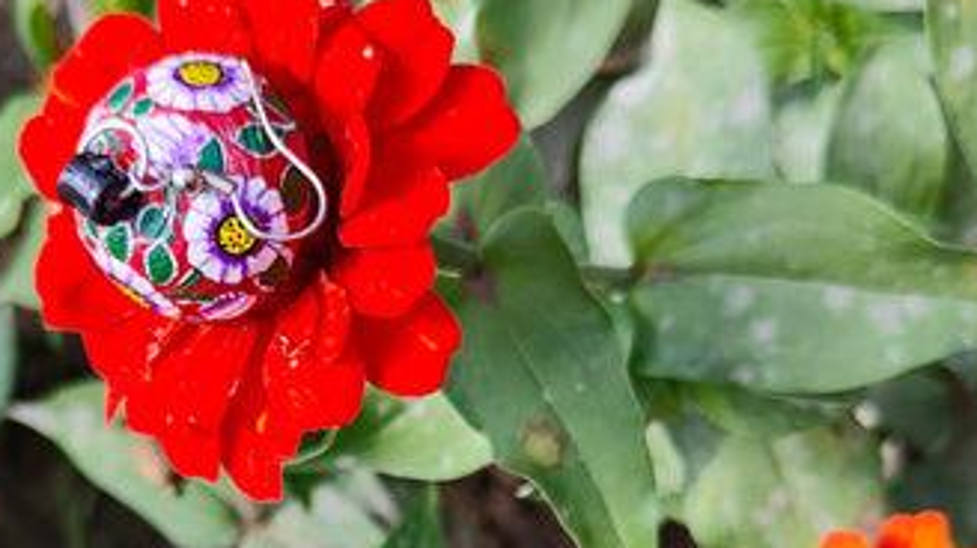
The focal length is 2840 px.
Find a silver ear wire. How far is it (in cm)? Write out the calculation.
Pixel: (293, 162)
Edges: (245, 61), (299, 239)
Size in pixels = √((299 − 245)² + (239 − 61)²) = 186 px
Physical size ≈ 1.8 cm
Depth = focal length × physical size / size in pixels = 2840 × 1.8 / 186 = 27.5 cm
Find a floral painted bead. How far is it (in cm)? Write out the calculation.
Pixel: (195, 189)
Edges: (153, 64), (239, 317)
Size in pixels = √((239 − 153)² + (317 − 64)²) = 267 px
Physical size ≈ 2.5 cm
Depth = focal length × physical size / size in pixels = 2840 × 2.5 / 267 = 26.6 cm
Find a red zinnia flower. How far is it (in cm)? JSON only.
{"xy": [355, 248], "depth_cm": 27.7}
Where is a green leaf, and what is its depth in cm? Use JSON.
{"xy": [561, 397], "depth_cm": 30.9}
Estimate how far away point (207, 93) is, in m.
0.268
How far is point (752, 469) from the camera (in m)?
0.353
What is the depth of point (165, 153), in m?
0.266
